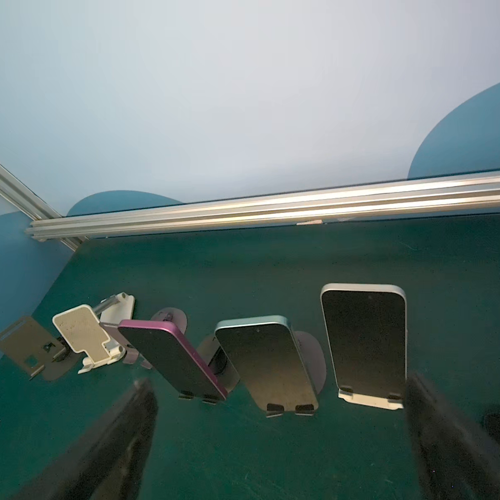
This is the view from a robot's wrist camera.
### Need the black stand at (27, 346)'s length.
Best guess, 11.5 centimetres.

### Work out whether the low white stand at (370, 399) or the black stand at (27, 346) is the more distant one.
That's the black stand.

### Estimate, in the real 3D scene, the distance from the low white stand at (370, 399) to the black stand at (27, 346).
Close to 50.7 centimetres.

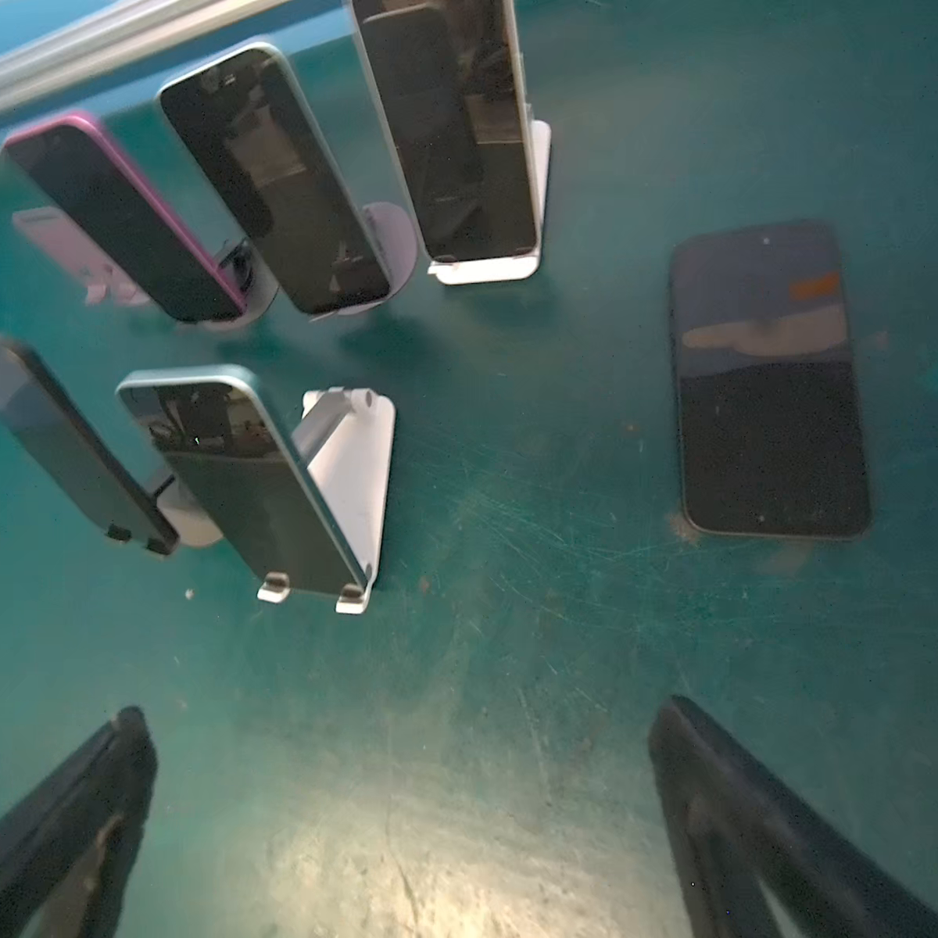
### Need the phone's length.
Best guess, 14.9 centimetres.

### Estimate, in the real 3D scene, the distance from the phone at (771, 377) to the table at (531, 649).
Close to 16.8 centimetres.

